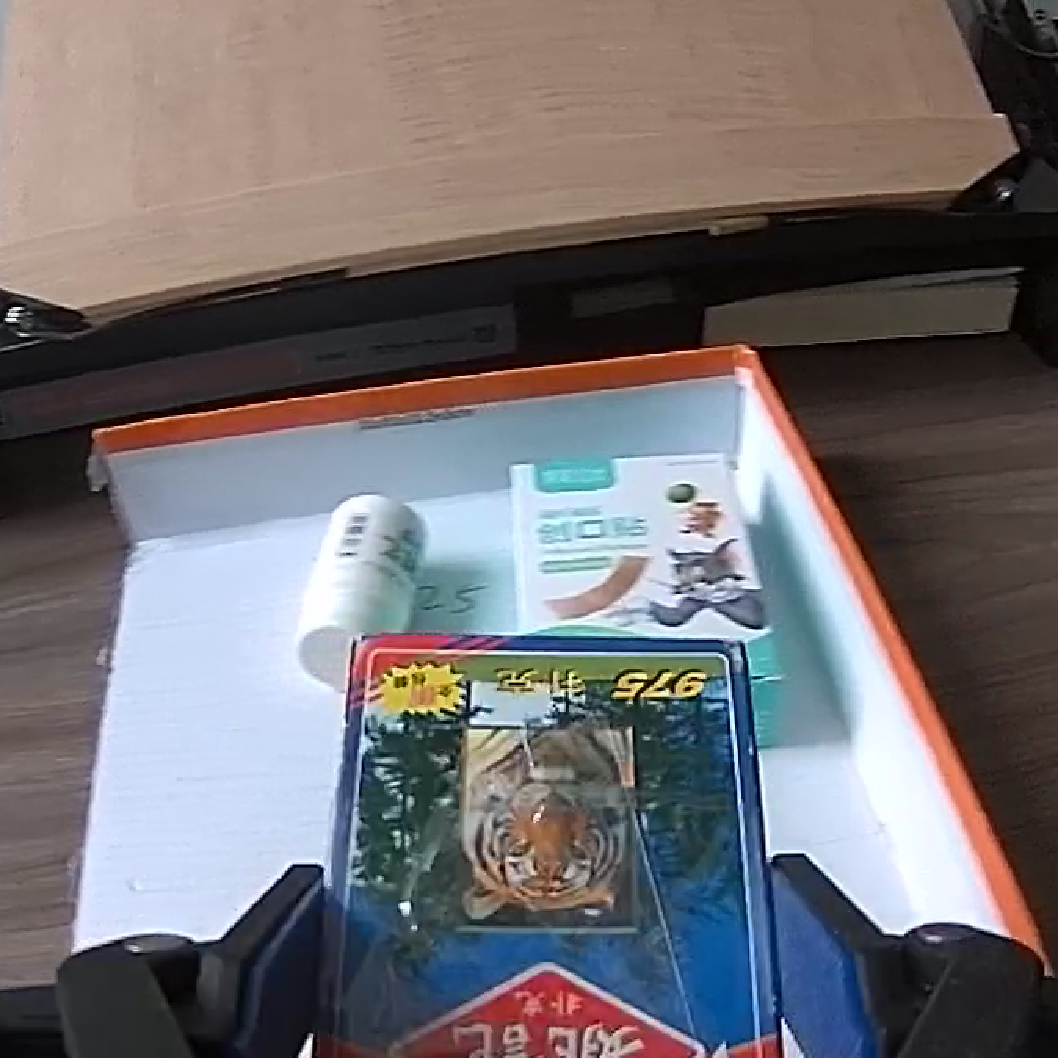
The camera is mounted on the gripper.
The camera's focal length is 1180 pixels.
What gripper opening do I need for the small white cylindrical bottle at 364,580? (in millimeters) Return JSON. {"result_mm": 32}
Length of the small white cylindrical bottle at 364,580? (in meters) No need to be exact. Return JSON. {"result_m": 0.06}
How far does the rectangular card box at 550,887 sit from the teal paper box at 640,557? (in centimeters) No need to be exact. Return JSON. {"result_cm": 21}
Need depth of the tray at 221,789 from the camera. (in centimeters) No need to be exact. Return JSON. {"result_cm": 32}
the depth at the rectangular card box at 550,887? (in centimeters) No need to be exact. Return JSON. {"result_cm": 13}
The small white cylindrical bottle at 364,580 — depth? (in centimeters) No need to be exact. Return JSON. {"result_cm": 34}
